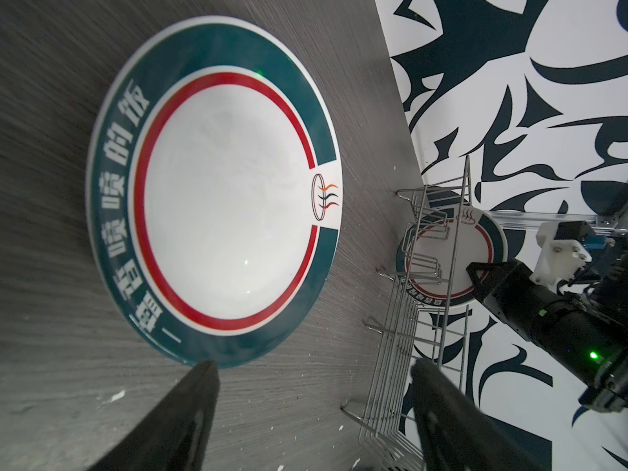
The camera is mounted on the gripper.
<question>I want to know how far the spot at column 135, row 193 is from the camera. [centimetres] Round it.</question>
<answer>12</answer>
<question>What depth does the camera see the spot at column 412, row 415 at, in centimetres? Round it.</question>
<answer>72</answer>
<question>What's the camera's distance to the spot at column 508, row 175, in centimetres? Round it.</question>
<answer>62</answer>
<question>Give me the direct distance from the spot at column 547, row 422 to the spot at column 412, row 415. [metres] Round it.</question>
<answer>0.28</answer>
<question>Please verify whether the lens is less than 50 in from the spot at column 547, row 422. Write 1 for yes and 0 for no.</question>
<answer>1</answer>
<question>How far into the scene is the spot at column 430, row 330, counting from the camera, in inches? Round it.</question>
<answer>30</answer>
